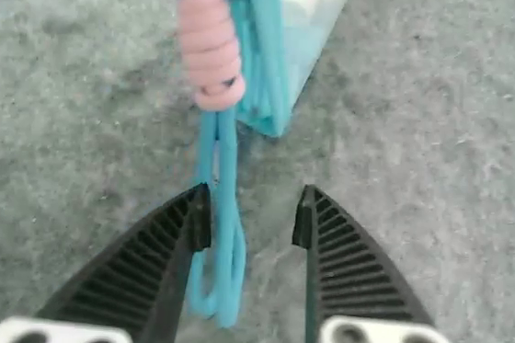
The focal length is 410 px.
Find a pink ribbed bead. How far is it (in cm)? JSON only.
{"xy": [211, 51], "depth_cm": 11.5}
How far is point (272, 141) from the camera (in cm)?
19.0
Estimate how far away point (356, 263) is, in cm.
9.8
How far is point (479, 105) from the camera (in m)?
0.240
